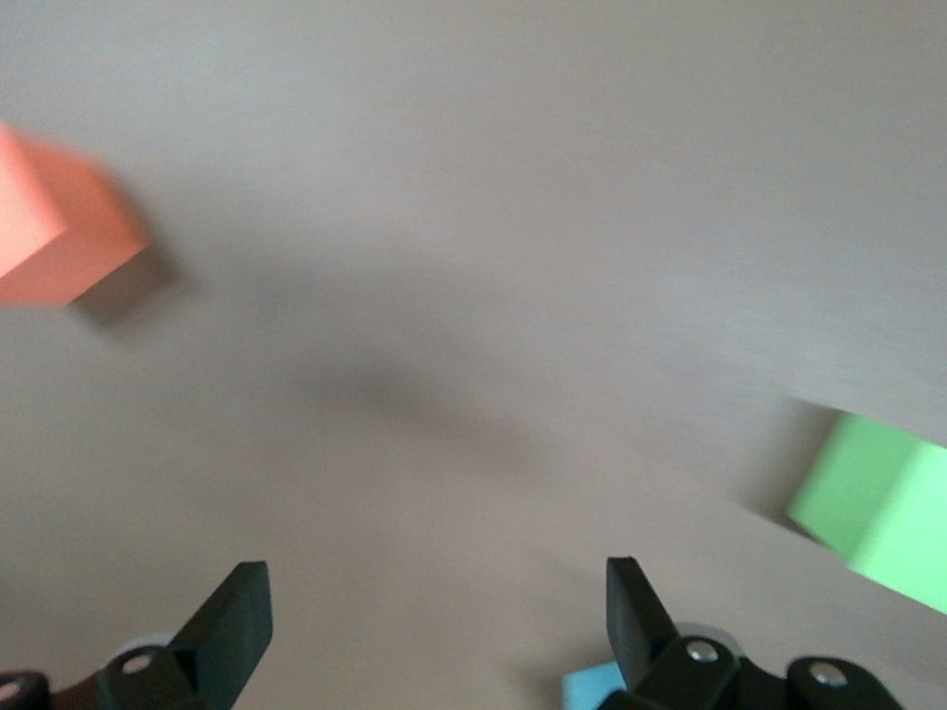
<question>Which way would a fan aimed from the orange-red block at x=70, y=230 at the green block at x=873, y=496 push the air, left or right as seen by the camera?</question>
<answer>Right.</answer>
<question>To reach the green block at x=873, y=496 starting at the orange-red block at x=70, y=230, which would be the wrong way to move in the image, right or left?</question>
<answer>Left.</answer>
